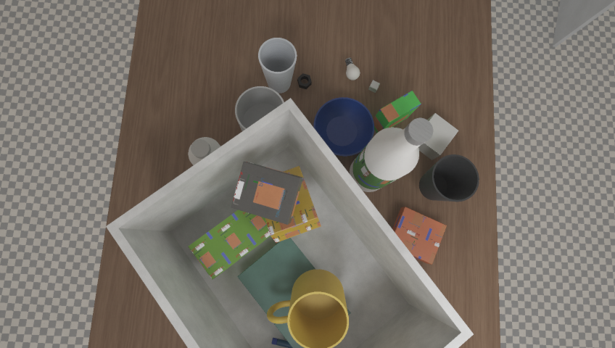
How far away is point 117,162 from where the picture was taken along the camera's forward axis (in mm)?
723

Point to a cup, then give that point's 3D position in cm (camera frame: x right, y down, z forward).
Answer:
[450, 180], at (27.8, 1.2, 72.7)

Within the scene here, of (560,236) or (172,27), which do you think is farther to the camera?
(560,236)

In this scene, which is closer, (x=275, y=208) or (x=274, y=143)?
(x=275, y=208)

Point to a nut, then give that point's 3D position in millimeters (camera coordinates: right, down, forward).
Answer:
(307, 78), at (-1, -194, 763)

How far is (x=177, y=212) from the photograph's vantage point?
619 millimetres

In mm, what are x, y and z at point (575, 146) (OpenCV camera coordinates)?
(1020, -104, 1426)

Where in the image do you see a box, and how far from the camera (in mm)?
[229,241], 613 mm

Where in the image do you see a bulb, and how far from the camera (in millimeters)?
(352, 69), 749 millimeters

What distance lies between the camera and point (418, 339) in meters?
0.549

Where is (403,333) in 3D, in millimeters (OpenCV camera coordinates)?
(155, 257, 604)

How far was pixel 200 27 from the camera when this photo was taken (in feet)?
2.552

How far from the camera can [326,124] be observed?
0.750 meters

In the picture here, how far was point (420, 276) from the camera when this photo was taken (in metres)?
0.498

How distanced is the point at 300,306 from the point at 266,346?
0.107 meters

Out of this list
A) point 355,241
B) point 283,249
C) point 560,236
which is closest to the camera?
point 283,249

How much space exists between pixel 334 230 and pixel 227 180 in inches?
8.85

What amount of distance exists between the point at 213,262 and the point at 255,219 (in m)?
0.096

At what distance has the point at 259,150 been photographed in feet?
2.029

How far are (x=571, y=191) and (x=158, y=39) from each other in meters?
1.474

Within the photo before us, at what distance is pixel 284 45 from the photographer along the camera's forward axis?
67.2 cm
